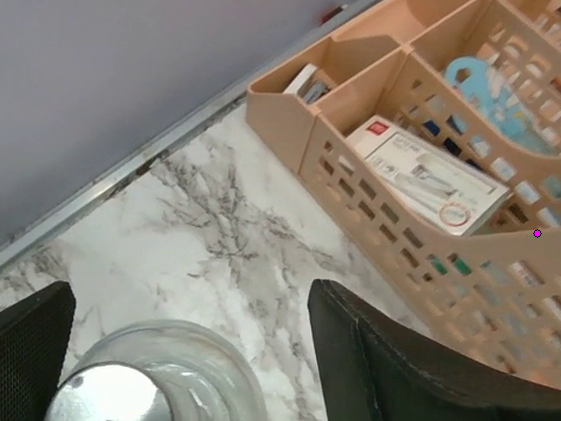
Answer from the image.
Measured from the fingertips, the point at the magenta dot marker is 16.2 cm away.
